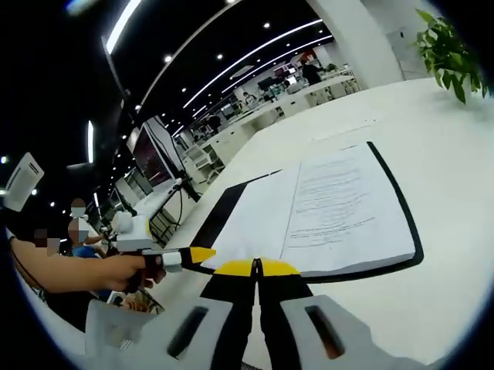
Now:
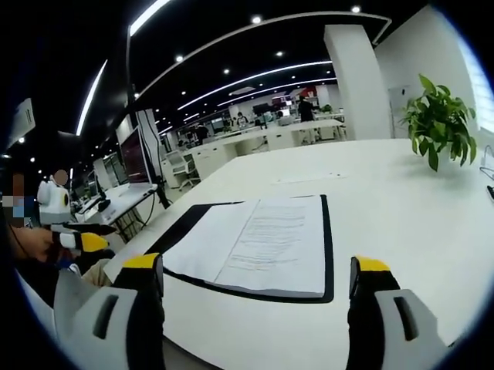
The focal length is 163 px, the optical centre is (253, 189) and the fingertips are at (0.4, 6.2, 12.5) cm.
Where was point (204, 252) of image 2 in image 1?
[254, 236]
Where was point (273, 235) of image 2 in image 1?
[332, 196]
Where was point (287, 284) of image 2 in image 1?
[372, 253]
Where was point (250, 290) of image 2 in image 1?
[327, 272]
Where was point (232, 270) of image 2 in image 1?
[296, 250]
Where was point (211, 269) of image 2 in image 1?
[268, 256]
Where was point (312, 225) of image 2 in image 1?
[371, 175]
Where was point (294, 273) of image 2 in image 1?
[375, 235]
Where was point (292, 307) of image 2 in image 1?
[383, 279]
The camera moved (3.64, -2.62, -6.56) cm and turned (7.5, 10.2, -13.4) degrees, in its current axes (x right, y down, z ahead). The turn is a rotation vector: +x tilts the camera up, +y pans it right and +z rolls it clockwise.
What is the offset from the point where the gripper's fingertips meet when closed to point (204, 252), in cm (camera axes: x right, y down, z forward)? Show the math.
In image 1: (254, 236)
Lens distortion: small
Corrected for the turn = (254, 236) rotated by (-7.5, -10.2, 13.4) degrees = (210, 257)
Disparity in x = 210 - 204 = 6 px, too small to triangulate
Depth: about 34.0 cm
Right of the camera: about -11.0 cm
Down from the camera: about 14.4 cm
Offset = (right, down, depth) - fingertips = (-11.0, 14.4, 34.0) - (0.4, 6.2, 12.5) = (-11.4, 8.2, 21.5) cm
If I closed now, would that point be between the fingertips? no
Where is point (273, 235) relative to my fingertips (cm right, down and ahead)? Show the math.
In image 1: (332, 196)
Lens distortion: too large to triangulate
Depth: about 33.4 cm
Right of the camera: about 4.3 cm
Down from the camera: about 9.8 cm
Offset = (right, down, depth) - fingertips = (4.3, 9.8, 33.4) - (0.4, 6.2, 12.5) = (3.9, 3.6, 20.9) cm
If I closed now, would that point be between the fingertips? no
